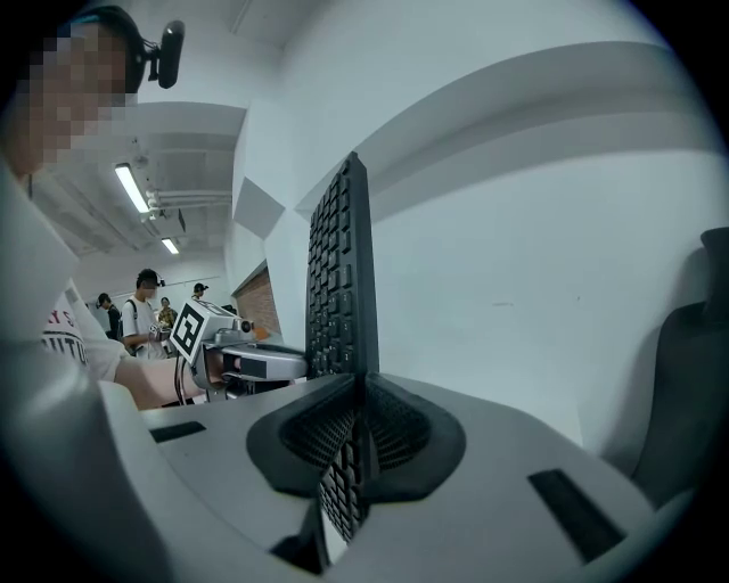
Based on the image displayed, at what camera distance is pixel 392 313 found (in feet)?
1.888

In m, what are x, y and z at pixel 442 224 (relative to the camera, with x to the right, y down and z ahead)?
(0.203, -0.163, 0.410)

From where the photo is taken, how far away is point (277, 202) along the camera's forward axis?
0.589m

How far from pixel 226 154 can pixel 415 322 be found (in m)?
2.819

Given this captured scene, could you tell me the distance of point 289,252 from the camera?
638 mm

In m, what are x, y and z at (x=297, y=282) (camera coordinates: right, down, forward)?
(-0.253, -0.018, 0.630)

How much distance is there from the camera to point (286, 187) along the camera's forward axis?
606 mm

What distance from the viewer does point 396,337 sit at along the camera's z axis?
575mm

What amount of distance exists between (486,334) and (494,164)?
409 millimetres

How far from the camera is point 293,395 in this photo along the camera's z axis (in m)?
0.067

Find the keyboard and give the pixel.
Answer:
(340,274)

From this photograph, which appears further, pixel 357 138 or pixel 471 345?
pixel 471 345

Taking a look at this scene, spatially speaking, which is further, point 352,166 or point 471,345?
point 471,345

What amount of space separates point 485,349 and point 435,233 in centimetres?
32.9

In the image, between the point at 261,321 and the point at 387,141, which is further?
the point at 261,321

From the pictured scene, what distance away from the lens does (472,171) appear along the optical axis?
1.076 ft

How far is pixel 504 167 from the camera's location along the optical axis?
10.86 inches

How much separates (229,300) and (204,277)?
1.000 meters
